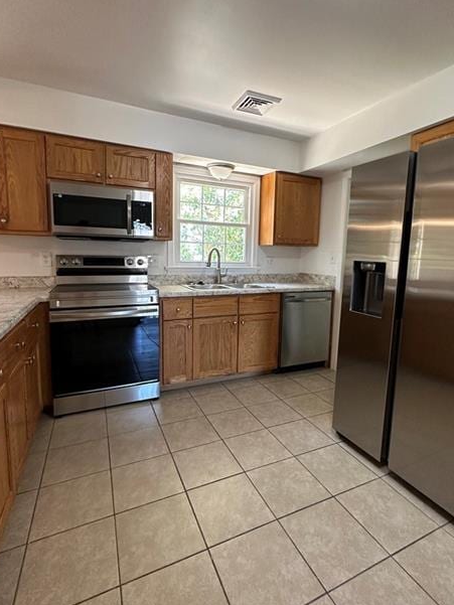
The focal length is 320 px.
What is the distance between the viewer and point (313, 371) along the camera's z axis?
11.6ft

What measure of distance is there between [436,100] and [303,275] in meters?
2.29

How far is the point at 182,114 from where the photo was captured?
112 inches

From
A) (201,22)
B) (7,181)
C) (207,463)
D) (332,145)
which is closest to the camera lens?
(201,22)

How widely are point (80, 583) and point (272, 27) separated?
2.71m

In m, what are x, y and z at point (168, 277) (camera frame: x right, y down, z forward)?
(-0.58, -0.27, 3.35)

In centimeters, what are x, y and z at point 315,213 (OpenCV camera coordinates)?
(103, -104, 366)

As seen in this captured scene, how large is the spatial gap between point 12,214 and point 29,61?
3.47 feet

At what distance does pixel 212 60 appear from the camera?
6.51 feet

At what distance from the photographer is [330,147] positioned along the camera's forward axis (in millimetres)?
2963

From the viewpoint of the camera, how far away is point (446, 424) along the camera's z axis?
63.0 inches

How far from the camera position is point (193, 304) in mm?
2907

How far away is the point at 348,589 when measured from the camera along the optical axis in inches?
51.8

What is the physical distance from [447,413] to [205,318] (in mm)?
1939

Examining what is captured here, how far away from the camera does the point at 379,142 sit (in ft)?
7.89

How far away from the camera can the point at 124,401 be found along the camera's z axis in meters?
2.76

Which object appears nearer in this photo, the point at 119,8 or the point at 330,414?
the point at 119,8

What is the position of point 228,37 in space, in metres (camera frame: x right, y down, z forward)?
(0.01, -1.49, 1.75)

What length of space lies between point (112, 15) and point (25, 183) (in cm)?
141

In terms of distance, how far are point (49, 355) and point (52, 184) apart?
4.26 ft

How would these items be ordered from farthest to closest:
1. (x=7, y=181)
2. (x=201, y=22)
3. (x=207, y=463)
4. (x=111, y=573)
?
(x=7, y=181)
(x=207, y=463)
(x=201, y=22)
(x=111, y=573)

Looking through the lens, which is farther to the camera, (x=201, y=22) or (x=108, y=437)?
(x=108, y=437)

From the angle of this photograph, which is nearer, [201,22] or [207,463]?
[201,22]
